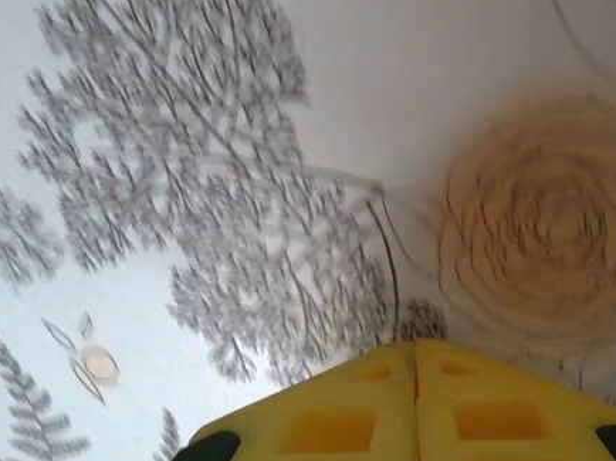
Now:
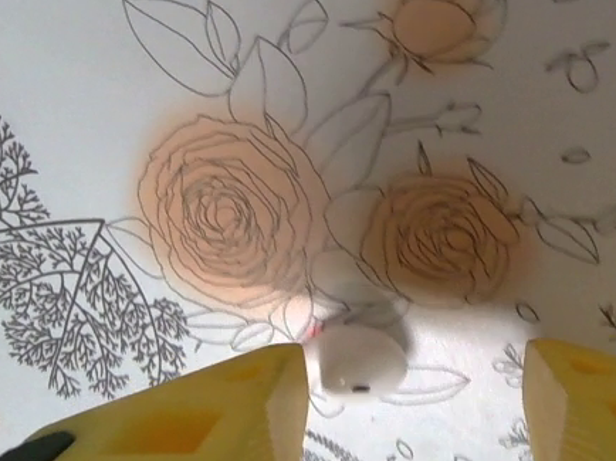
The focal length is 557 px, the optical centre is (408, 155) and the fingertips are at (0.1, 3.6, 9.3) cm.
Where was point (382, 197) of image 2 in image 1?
out of view
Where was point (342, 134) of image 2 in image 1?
out of view
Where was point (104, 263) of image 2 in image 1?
[358, 238]
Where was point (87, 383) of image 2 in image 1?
[267, 371]
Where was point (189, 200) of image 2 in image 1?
[521, 198]
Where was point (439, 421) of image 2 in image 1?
out of view
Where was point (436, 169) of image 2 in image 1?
out of view
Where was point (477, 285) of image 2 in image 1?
out of view
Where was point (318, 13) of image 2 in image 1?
out of view
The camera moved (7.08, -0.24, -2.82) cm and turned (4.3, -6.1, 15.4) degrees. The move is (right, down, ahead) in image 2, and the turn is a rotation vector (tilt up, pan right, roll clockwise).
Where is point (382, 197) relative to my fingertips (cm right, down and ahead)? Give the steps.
Same point in image 1: out of view, so can't triangulate
Depth by eye ≈ 10.1 cm
Right of the camera = (x − centre x) × depth ÷ focal length = (382 − 408) × 10.1 ÷ 557 = -0.5 cm
Down from the camera = (y − centre y) × depth ÷ focal length = (197 − 155) × 10.1 ÷ 557 = 0.8 cm
From the fingertips = (right, down, depth) − fingertips = (-0.5, 0.8, 10.1) − (0.1, 3.6, 9.3) = (-0.6, -2.8, 0.8) cm
Between the fingers? no
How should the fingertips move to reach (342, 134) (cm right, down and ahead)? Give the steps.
Same point in image 1: out of view, so can't triangulate
Depth by eye ≈ 9.9 cm
Right of the camera = (x − centre x) × depth ÷ focal length = (342 − 408) × 9.9 ÷ 557 = -1.2 cm
Down from the camera = (y − centre y) × depth ÷ focal length = (134 − 155) × 9.9 ÷ 557 = -0.4 cm
From the fingertips = (right, down, depth) − fingertips = (-1.2, -0.4, 9.9) − (0.1, 3.6, 9.3) = (-1.3, -4.0, 0.6) cm
Between the fingers? no
